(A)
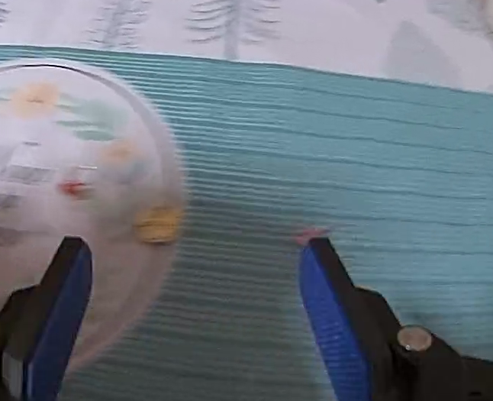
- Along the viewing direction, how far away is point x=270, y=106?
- 10.5 inches.
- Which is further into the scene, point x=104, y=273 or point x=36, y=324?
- Point x=104, y=273.
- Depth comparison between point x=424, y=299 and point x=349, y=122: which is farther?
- Point x=349, y=122.
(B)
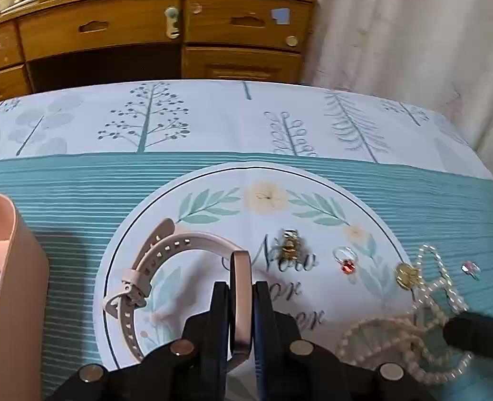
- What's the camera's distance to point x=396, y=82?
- 18.9 inches.
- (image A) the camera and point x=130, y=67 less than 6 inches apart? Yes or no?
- No.
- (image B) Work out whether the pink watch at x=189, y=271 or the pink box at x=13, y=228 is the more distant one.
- The pink watch.
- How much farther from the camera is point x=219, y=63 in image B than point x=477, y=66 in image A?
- 17.9 inches.
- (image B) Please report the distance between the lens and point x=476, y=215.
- 9.0 inches.
